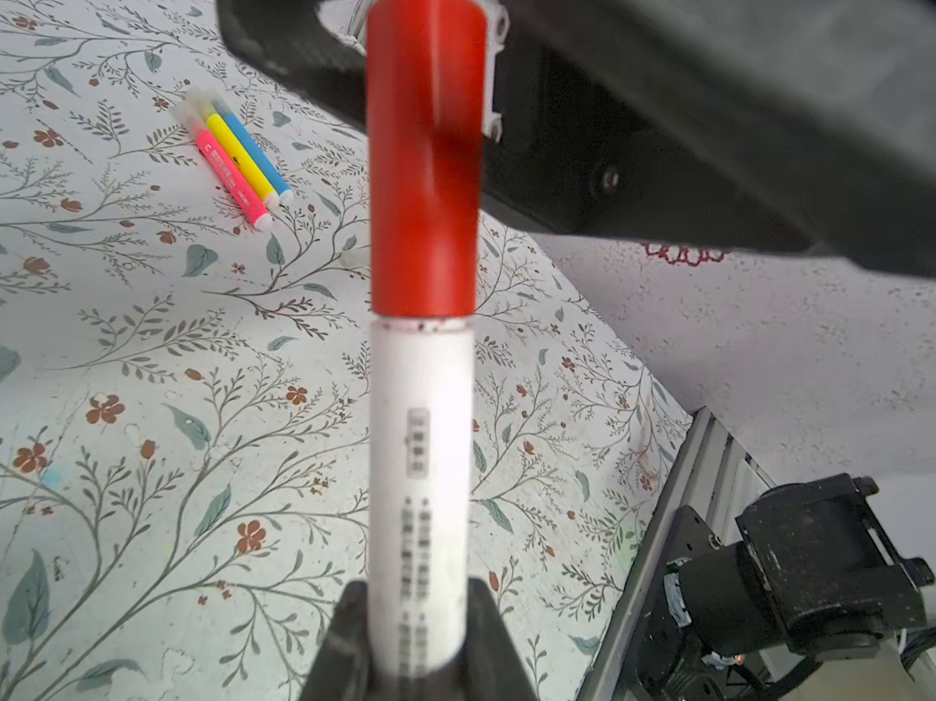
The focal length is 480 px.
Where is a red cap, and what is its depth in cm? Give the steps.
Location: (429, 28)
Opposite edges: (369, 148), (481, 148)
Size in pixels = 481 − 369 = 112 px
Actual size ≈ 1.5 cm
Distance from the camera = focal length × actual size ÷ size in pixels = 480 × 1.5 ÷ 112 = 6.4 cm
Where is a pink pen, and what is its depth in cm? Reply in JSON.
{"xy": [186, 112], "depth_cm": 40.7}
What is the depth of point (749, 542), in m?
0.32
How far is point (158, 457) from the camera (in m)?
0.25
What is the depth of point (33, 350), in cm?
24.5
